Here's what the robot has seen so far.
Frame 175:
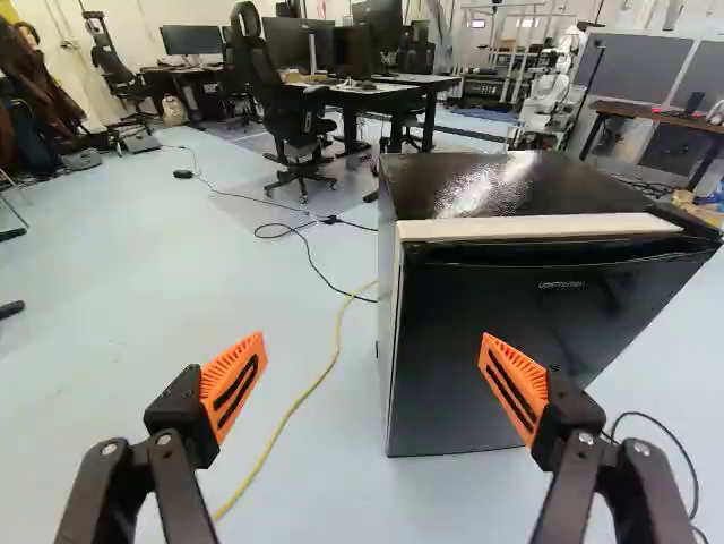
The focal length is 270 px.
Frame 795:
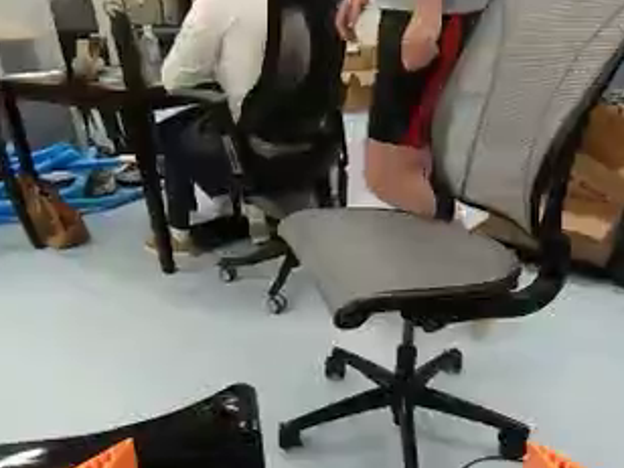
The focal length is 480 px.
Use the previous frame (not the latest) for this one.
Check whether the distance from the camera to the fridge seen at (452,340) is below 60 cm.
Yes.
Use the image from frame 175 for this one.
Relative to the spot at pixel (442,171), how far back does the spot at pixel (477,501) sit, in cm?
The front-to-back separation from the spot at pixel (442,171) back to the spot at pixel (477,501) is 21.6 cm.
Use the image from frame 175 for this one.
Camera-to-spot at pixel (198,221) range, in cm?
The distance from the camera to the spot at pixel (198,221) comes out to 201.4 cm.
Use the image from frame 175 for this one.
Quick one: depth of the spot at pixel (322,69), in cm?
The spot at pixel (322,69) is at a depth of 236.4 cm.
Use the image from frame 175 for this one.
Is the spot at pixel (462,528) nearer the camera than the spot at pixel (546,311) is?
No.
